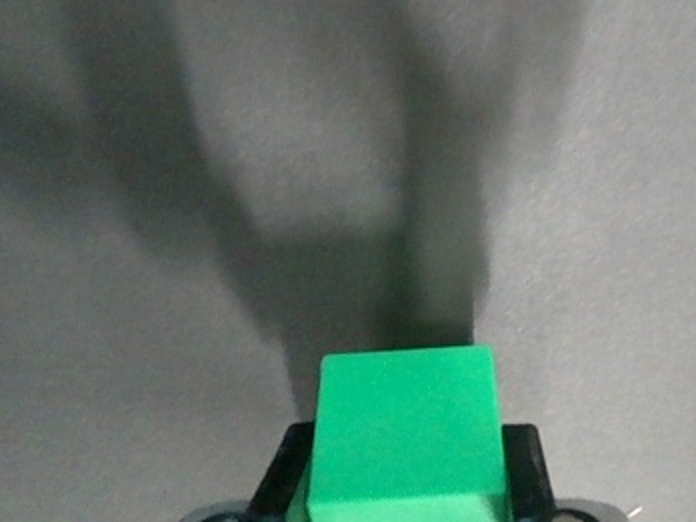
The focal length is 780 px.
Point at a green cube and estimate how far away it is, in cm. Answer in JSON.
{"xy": [407, 501], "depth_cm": 13.0}
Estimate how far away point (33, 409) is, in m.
0.18
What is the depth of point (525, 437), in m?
0.15
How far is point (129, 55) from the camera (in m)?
0.13
